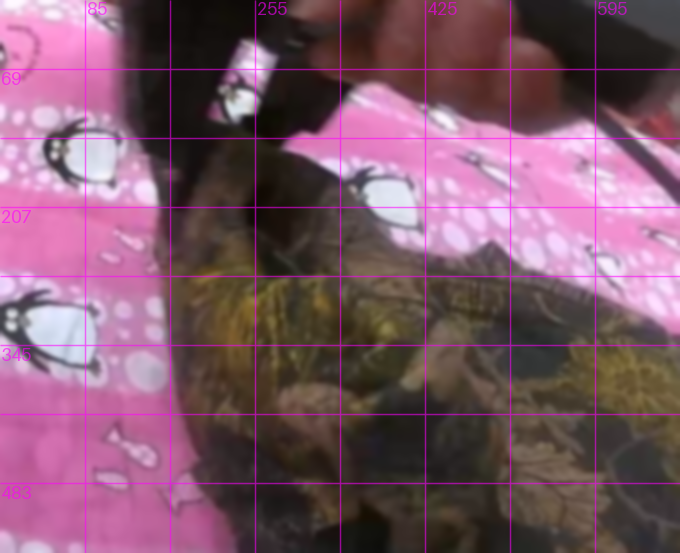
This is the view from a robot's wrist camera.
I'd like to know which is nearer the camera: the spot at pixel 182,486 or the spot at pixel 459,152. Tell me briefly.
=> It's the spot at pixel 182,486.
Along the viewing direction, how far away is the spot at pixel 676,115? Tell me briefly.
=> About 117.7 centimeters from the camera.
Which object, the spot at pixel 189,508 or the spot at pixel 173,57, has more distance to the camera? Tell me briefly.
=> The spot at pixel 189,508, by depth.
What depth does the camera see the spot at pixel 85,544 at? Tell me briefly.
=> About 18.1 centimeters from the camera.
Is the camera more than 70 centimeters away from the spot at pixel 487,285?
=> No
